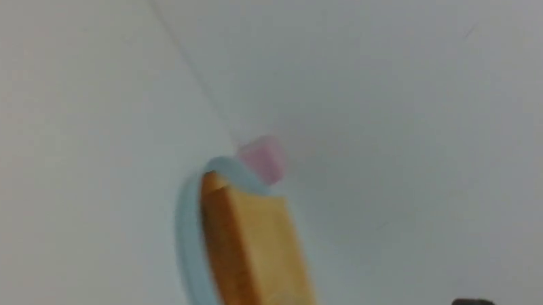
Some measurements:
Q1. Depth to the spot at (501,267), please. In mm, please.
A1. Approx. 619 mm.

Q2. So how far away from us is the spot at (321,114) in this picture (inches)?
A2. Approx. 23.3 in.

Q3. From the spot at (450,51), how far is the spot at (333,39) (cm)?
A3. Approx. 10.7 cm.

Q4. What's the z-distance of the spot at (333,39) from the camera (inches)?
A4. Approx. 22.4 in.

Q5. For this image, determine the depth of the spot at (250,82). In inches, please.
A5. Approx. 23.3 in.

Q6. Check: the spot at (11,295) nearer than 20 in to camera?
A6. Yes.

